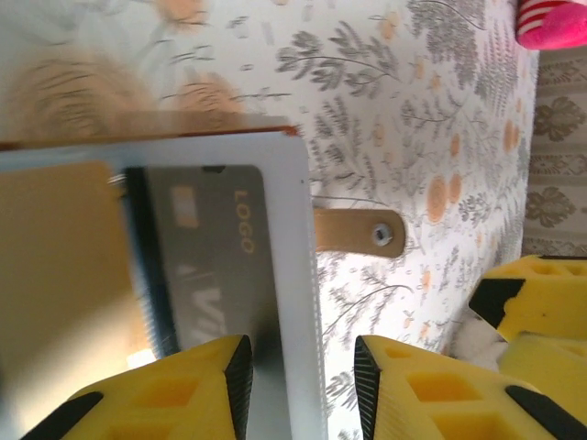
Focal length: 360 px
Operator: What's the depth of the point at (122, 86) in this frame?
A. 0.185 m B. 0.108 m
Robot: B
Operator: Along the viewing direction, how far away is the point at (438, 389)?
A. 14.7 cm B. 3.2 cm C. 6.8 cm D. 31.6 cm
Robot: C
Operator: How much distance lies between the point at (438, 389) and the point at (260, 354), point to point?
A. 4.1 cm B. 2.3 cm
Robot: A
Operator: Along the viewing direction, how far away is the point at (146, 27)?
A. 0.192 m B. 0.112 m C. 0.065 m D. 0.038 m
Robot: B
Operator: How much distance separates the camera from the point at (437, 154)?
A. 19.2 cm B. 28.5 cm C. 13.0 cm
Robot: B
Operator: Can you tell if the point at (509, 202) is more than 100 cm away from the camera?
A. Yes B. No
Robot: B
